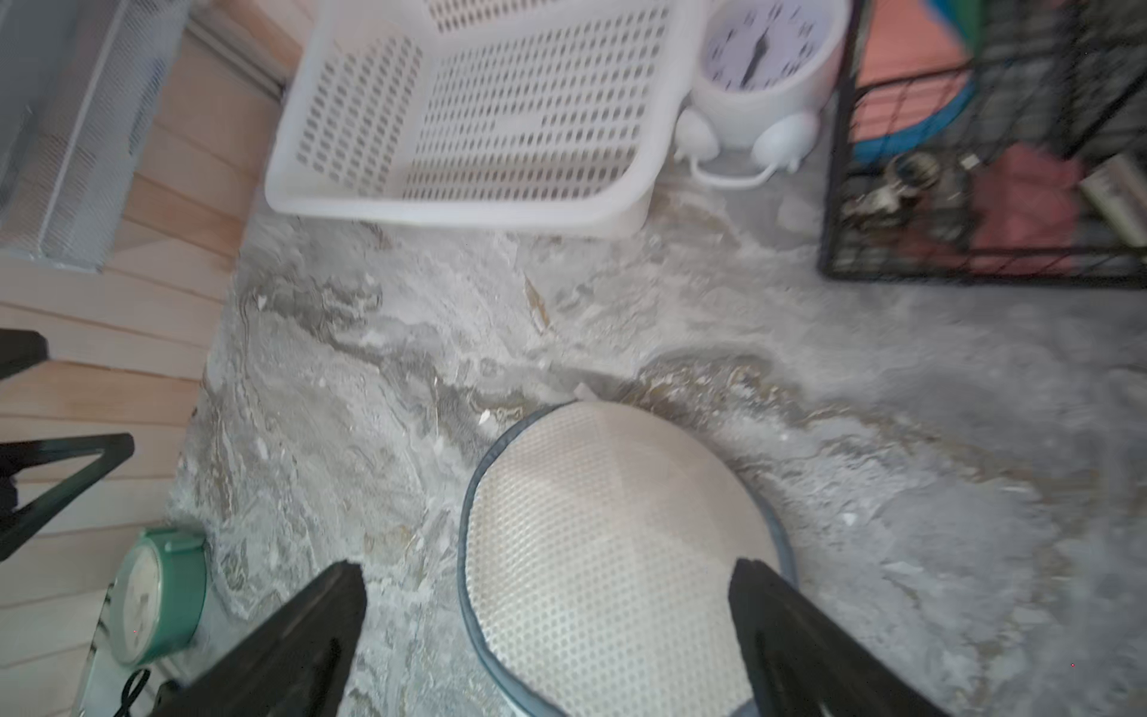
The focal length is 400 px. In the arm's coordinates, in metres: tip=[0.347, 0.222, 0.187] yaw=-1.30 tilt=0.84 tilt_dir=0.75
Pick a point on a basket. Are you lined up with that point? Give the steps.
Basket: at (468, 113)
Where the gripper would land if lowered vertically: (659, 525)
Gap right in the image ≈ -0.176 m
Gap up in the image ≈ 0.339 m
Image right, in the arm's axes = (cos(yaw), sin(yaw)) = (cos(-1.30), sin(-1.30)) = (0.267, -0.964)
Image up, in the arm's axes = (-sin(yaw), cos(yaw)) = (0.964, 0.267)
Move = gap right * image right + gap up * image up = -0.176 * (0.267, -0.964) + 0.339 * (0.964, 0.267) = (0.280, 0.260) m
Goal = tip + move = (0.347, 0.222) + (0.280, 0.260) = (0.627, 0.482) m
Length of the move = sqrt(0.280^2 + 0.260^2) = 0.382 m
Lined up (within 0.02 m)? 0.382 >= 0.02, so no
